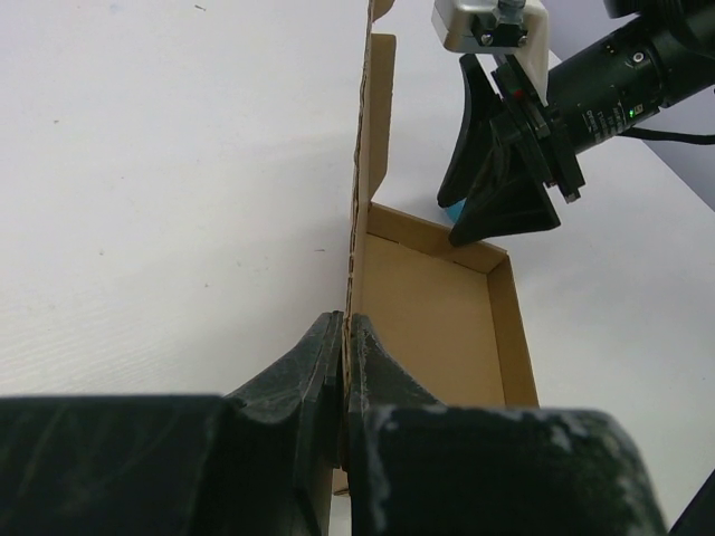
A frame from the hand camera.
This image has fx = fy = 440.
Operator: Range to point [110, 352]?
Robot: Roughly 0.253 meters
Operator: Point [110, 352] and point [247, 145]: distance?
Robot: Roughly 0.207 meters
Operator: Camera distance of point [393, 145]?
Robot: Roughly 0.447 meters
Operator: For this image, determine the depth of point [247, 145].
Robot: Roughly 0.379 meters
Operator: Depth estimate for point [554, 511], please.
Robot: Roughly 0.030 meters
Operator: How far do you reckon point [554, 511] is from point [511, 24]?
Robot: Roughly 0.236 meters
